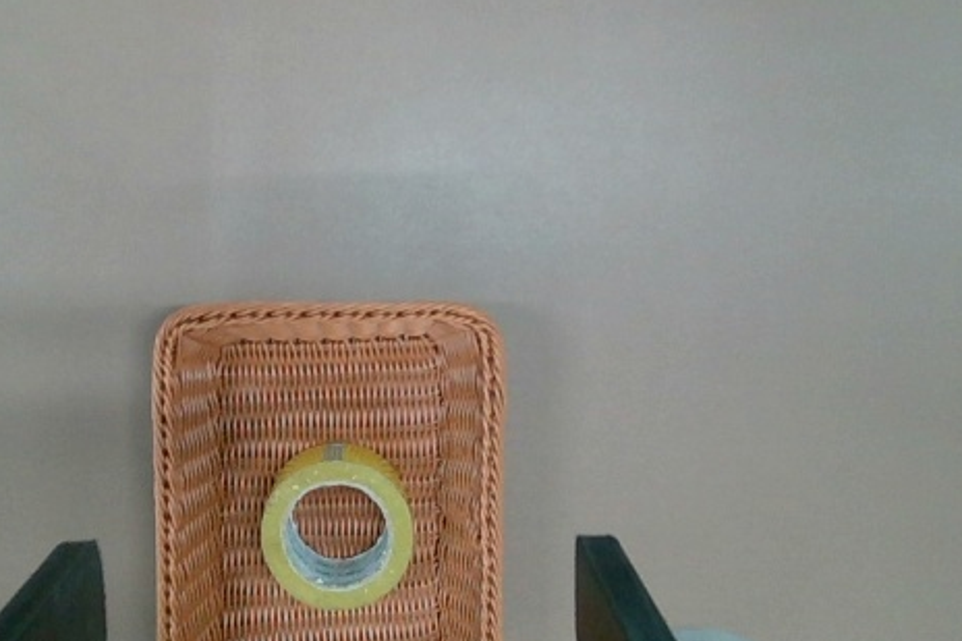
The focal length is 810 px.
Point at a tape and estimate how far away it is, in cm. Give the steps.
Location: (330, 583)
Endpoints: (336, 444), (336, 608)
Span in the image = 608 - 444 = 164 px
Real span ≈ 11.9 cm
Depth = focal length × real span / span in the image = 810 × 11.9 / 164 = 58.8 cm
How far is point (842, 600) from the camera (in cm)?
65.4
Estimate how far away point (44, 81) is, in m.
0.600
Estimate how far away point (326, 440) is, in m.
0.625
